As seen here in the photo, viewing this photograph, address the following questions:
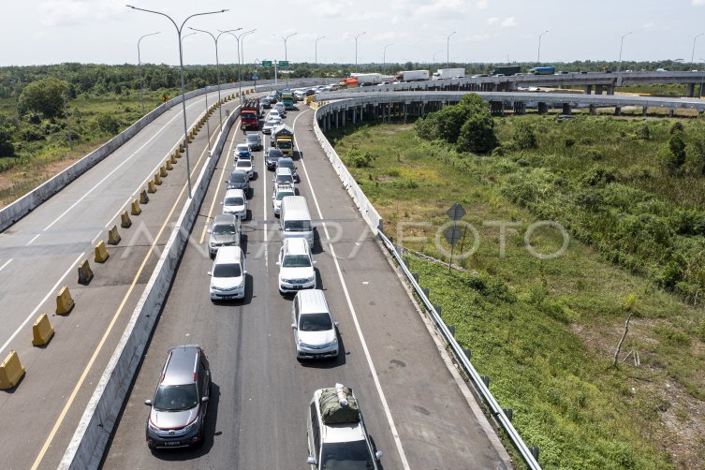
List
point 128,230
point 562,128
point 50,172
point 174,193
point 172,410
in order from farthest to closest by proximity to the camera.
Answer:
1. point 562,128
2. point 50,172
3. point 174,193
4. point 128,230
5. point 172,410

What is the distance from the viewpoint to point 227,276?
67.5 feet

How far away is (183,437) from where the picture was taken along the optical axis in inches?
486

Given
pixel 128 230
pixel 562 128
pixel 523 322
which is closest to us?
pixel 523 322

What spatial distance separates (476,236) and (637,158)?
111 feet

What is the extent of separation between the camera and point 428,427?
13.7 m

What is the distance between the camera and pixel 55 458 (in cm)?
1275

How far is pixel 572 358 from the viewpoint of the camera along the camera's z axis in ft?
70.1

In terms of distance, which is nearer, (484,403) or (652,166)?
(484,403)

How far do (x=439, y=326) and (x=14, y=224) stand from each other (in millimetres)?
26843

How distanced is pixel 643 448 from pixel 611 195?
33.3 metres

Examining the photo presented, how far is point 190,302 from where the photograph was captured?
2039cm

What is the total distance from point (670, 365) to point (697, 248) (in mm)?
15155

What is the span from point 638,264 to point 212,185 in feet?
94.7

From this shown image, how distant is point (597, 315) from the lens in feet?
83.9

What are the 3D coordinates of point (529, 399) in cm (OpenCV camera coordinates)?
(558, 519, 1643)

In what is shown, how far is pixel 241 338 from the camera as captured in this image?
58.8 feet

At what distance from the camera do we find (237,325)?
18765 millimetres

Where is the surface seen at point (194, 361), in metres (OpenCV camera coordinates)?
(-4.27, 3.42, 13.91)

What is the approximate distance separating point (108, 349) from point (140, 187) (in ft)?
78.5

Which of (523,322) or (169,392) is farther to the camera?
(523,322)

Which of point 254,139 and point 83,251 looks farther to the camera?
point 254,139

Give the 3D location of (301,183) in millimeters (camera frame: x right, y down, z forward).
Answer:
(-3902, -3860, 39266)
